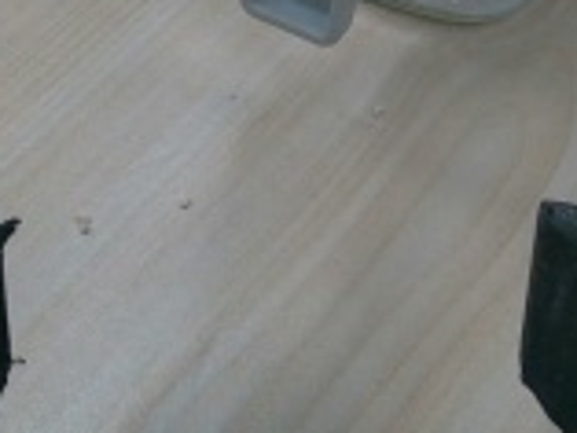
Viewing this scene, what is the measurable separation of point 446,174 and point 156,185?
5.9 centimetres

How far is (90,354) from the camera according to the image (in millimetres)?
141

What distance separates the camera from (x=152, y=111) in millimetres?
170

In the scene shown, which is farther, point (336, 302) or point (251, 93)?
point (251, 93)

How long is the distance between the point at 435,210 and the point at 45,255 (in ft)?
0.252

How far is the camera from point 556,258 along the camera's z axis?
3.75 inches

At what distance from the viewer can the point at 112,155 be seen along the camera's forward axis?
6.42 inches

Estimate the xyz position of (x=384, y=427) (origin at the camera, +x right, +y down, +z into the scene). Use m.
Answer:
(0.016, 0.036, 0.138)

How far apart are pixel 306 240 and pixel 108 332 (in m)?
0.042

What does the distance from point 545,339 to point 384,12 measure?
112mm

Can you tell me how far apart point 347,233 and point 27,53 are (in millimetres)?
83

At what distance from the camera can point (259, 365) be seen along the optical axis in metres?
0.142

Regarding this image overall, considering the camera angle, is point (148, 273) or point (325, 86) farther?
point (325, 86)

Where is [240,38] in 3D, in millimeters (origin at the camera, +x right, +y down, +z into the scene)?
(-11, -41, 183)

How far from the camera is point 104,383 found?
0.138 metres

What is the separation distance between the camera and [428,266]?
0.510ft

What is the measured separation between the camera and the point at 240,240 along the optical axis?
155 millimetres

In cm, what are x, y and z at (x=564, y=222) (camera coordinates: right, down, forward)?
(3.1, 0.1, 9.5)

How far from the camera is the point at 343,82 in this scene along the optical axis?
0.583 feet

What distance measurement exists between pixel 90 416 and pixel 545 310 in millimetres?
78
